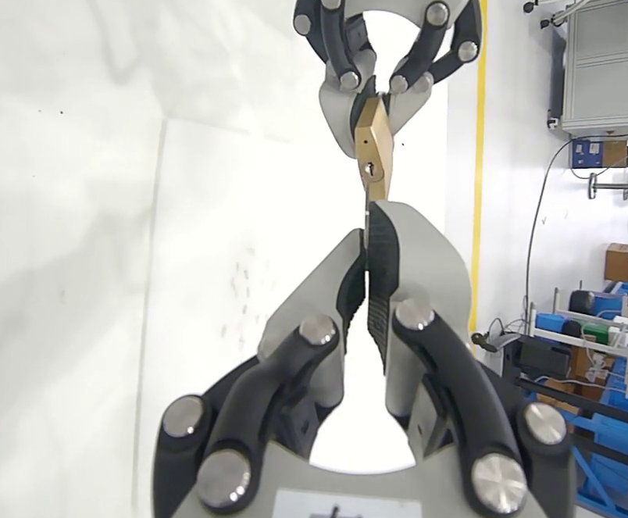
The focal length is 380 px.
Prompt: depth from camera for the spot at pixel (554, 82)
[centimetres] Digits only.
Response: 269.7

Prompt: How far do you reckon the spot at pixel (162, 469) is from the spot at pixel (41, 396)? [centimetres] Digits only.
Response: 23.3

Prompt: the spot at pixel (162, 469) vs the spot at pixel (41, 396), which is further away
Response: spot at pixel (41, 396)

